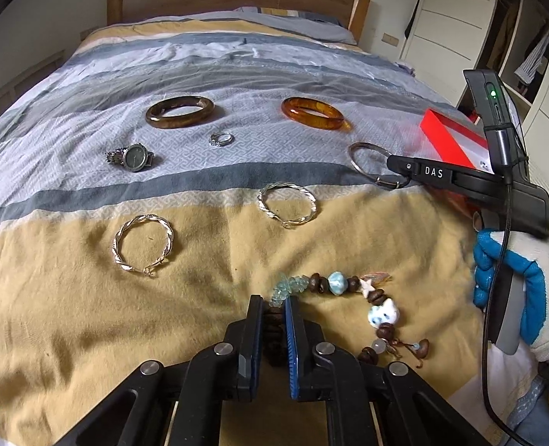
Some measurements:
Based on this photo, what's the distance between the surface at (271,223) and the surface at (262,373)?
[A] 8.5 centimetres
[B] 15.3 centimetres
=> A
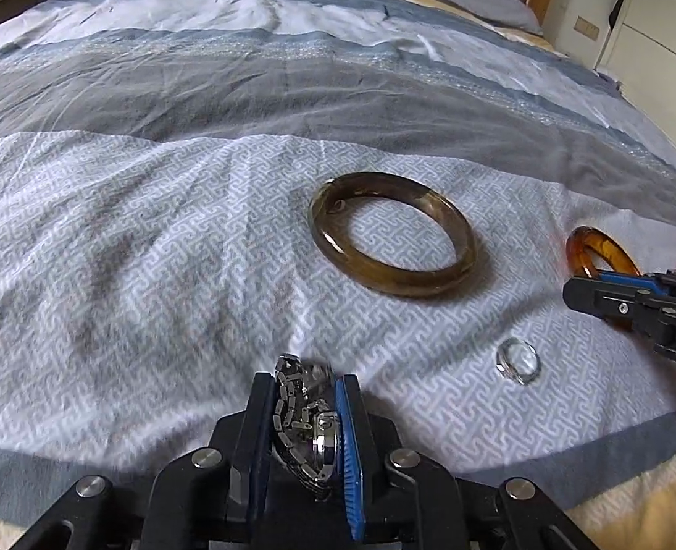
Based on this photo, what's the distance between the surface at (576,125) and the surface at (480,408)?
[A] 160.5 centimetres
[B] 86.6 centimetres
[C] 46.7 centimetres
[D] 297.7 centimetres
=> C
